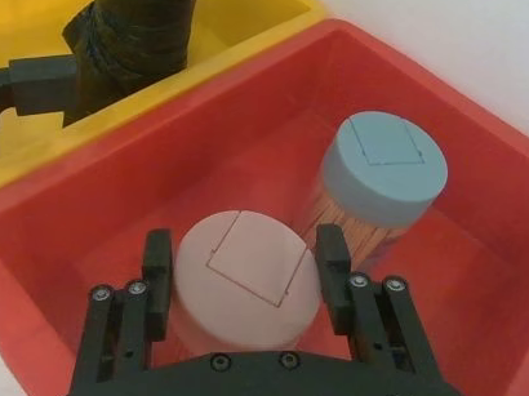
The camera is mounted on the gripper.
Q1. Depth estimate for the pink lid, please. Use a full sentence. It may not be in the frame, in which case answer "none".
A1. The photo places the pink lid at a depth of 6.1 in.

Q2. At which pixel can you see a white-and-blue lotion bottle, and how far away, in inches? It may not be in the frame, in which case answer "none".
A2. none

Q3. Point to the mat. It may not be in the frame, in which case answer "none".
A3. none

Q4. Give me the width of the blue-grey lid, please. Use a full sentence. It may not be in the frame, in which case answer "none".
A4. The blue-grey lid has a width of 1.8 in.

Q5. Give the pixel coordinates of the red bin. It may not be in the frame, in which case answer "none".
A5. 132,137

